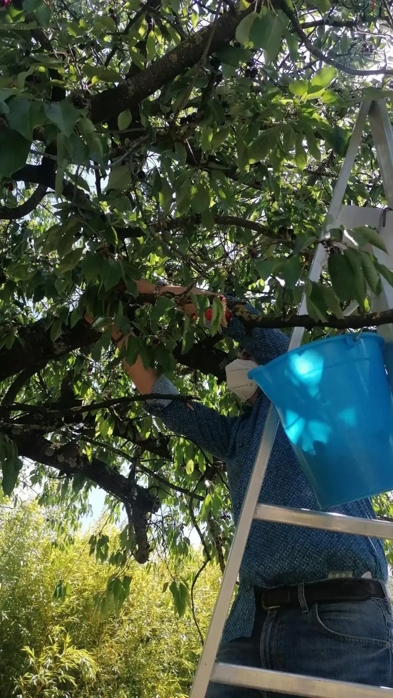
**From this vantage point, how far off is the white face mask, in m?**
approximately 2.3 m

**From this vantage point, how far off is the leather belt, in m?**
approximately 2.0 m

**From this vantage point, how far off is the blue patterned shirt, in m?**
approximately 2.1 m

